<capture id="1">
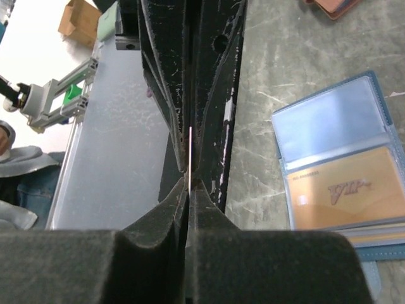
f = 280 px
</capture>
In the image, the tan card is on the right.
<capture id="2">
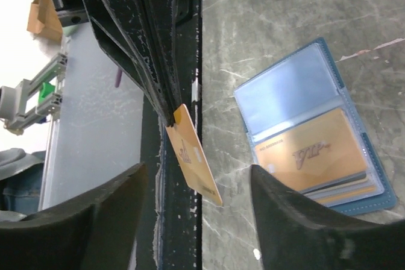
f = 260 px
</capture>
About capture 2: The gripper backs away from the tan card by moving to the left.
